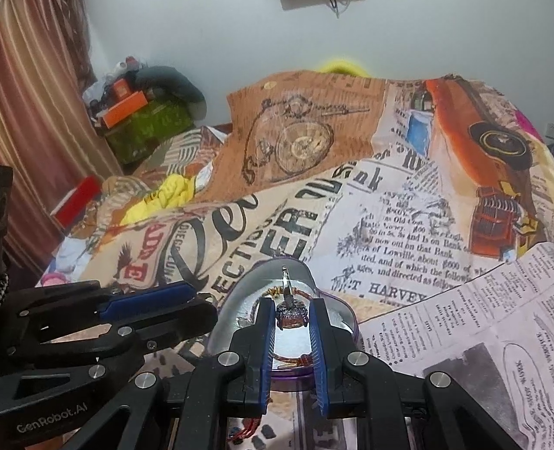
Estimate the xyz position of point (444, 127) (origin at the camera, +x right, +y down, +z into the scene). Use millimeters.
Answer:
(354, -214, 467)

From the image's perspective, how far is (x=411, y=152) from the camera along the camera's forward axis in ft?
1.179

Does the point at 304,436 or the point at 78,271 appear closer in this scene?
the point at 304,436

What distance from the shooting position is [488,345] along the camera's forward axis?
13.1cm

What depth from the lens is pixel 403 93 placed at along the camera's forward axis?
593 mm

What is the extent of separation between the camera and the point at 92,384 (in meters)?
0.063

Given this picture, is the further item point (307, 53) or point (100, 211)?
point (307, 53)

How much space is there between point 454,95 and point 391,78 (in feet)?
2.492

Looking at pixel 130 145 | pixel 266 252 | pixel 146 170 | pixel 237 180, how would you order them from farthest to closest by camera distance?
pixel 130 145 > pixel 146 170 > pixel 237 180 > pixel 266 252

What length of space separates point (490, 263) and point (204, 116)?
6.030 ft

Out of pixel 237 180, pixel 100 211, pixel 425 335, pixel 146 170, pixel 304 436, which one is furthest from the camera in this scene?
pixel 146 170

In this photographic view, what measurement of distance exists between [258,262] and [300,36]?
4.331 feet

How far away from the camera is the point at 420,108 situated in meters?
0.544

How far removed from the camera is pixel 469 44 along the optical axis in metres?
0.788

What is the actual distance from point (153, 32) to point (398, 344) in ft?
6.566

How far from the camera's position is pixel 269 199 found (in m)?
0.360

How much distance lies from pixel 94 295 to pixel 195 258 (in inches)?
7.37

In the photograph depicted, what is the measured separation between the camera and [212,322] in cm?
12.6

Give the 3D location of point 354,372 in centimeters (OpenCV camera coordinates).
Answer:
(2.3, 4.4, 6.9)

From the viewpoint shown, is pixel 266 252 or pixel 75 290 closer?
pixel 75 290

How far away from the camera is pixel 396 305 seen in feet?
0.608

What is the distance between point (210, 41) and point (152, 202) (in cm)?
125.5

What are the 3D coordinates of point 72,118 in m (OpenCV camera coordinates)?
(-1.387, -0.745, 1.318)
